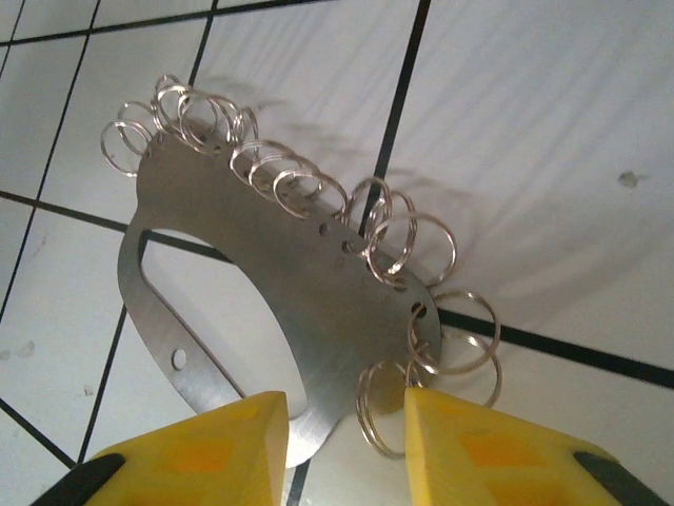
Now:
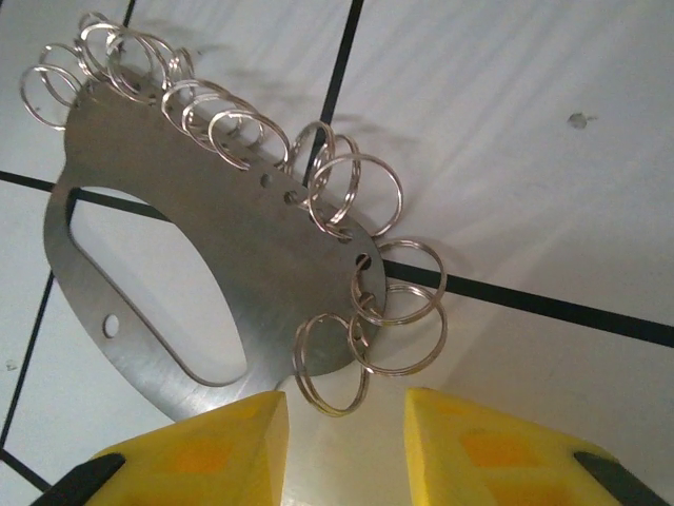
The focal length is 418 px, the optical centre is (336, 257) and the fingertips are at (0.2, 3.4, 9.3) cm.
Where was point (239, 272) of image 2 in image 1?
[299, 315]
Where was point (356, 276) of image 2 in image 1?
[412, 324]
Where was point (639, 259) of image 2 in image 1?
out of view
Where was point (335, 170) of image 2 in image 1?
[392, 225]
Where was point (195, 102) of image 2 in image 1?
[262, 161]
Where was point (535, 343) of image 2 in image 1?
[589, 394]
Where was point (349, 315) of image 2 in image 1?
[405, 361]
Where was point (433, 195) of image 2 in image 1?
[485, 248]
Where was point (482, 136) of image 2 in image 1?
[534, 191]
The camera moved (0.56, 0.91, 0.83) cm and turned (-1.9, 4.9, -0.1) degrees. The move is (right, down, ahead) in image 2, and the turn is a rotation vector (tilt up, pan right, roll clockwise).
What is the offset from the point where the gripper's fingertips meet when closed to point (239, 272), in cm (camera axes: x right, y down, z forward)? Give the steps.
Match in image 1: (299, 315)
Lens distortion: small
Corrected for the turn = (299, 315) rotated by (1.9, -4.9, 0.1) degrees = (263, 301)
Shift in y = 301 - 272 = 29 px
Pixels from centre = 301 - 257 = 44 px
Depth = (focal length × move down - pixels from centre × move ahead) / shift = (418 × 0.91 - 44 × 0.83) / 29 = (380.38 - 36.52) / 29 = 343.86 / 29 = 11.9 cm
Right of the camera = (x - centre x) × depth / focal length = (239 - 336) × 11.9 / 418 = -2.8 cm
Down from the camera = (y - centre y) × depth / focal length = (272 - 257) × 11.9 / 418 = 0.4 cm
From the fingertips = (right, down, depth) - fingertips = (-2.8, 0.4, 11.9) - (0.2, 3.4, 9.3) = (-3.0, -3.0, 2.6) cm
Between the fingers? no
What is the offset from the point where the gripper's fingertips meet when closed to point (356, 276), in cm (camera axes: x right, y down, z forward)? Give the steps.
Match in image 1: (412, 324)
Lens distortion: small
Corrected for the turn = (412, 324) rotated by (1.9, -4.9, 0.1) degrees = (375, 309)
Shift in y = 309 - 276 = 33 px
Pixels from centre = 309 - 257 = 52 px
Depth = (focal length × move down - pixels from centre × move ahead) / shift = (418 × 0.91 - 52 × 0.83) / 33 = (380.38 - 43.16) / 33 = 337.22 / 33 = 10.2 cm
Right of the camera = (x - centre x) × depth / focal length = (356 - 336) × 10.2 / 418 = 0.5 cm
Down from the camera = (y - centre y) × depth / focal length = (276 - 257) × 10.2 / 418 = 0.5 cm
From the fingertips = (right, down, depth) - fingertips = (0.5, 0.5, 10.2) - (0.2, 3.4, 9.3) = (0.3, -2.9, 0.9) cm
Between the fingers? no
